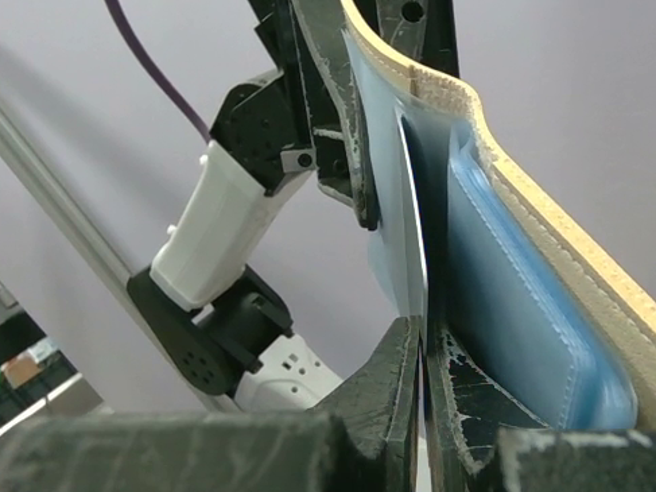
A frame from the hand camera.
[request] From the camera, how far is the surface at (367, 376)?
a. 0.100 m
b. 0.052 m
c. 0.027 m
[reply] a.
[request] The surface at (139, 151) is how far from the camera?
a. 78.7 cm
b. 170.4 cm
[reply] a.
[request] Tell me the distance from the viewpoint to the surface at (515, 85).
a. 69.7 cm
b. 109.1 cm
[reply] a.
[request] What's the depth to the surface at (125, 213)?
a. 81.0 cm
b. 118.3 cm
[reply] a.
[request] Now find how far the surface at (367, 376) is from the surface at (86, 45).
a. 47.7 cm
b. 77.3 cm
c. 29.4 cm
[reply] b.
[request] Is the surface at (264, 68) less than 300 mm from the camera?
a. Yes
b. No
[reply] b.
